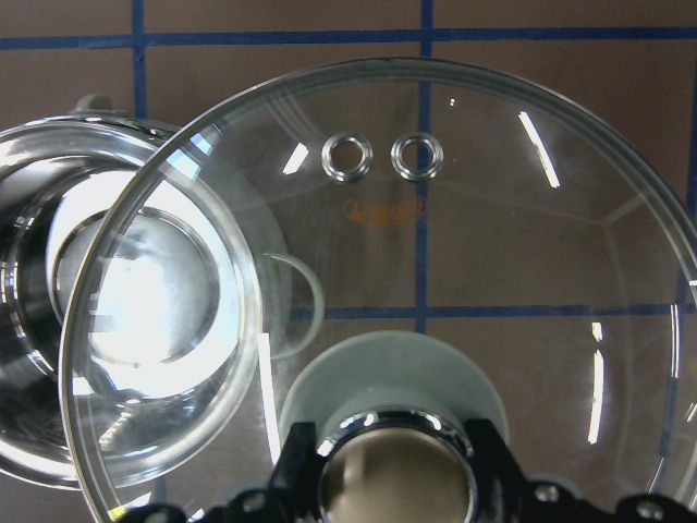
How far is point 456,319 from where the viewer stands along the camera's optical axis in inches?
18.32

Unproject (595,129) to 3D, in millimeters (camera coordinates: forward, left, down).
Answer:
(199, -95, -51)

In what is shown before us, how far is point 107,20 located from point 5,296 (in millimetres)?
238

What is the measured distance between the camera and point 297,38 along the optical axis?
416mm

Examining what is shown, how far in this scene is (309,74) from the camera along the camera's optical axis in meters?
0.193

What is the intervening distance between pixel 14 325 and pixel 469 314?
0.366m

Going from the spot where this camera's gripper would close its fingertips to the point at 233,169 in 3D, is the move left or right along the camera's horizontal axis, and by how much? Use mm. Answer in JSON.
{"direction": "left", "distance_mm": 64}

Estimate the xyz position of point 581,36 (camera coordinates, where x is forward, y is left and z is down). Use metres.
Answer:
(0.413, -0.186, -0.183)

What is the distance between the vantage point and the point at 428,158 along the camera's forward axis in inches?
9.53

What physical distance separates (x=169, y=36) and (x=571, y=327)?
1.352ft

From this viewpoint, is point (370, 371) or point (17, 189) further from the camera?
point (17, 189)

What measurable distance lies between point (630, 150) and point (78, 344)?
23.8 cm

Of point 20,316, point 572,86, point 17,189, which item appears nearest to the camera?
point 17,189

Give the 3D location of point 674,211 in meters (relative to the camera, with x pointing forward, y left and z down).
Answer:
(0.202, -0.129, -0.019)

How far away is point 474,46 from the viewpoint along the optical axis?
41.5 cm

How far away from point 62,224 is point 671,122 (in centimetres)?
49.7

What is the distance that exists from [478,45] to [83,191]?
330 millimetres

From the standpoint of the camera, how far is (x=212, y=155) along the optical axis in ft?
0.679

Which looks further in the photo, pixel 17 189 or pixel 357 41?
pixel 357 41

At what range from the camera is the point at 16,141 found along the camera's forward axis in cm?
30.8

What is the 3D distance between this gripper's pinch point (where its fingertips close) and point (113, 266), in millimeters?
131

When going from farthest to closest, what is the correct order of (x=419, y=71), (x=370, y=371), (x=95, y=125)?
(x=95, y=125)
(x=419, y=71)
(x=370, y=371)

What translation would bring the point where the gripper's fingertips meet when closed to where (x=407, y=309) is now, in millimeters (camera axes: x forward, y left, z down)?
(268, -34, -16)

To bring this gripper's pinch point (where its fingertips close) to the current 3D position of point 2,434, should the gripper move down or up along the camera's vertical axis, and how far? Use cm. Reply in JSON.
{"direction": "down", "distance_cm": 6.4}

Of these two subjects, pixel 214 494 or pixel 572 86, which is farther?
pixel 572 86

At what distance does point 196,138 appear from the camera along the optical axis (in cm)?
19.8

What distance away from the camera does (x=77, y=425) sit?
0.672 feet
